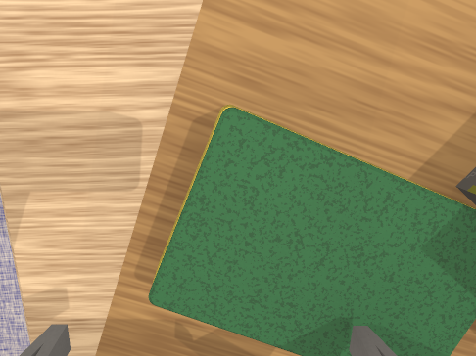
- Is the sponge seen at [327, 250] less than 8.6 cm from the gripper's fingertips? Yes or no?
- yes
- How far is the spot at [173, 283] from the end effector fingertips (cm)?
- 2.0 cm away.
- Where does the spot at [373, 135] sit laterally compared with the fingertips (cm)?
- Just about 5.6 cm right.
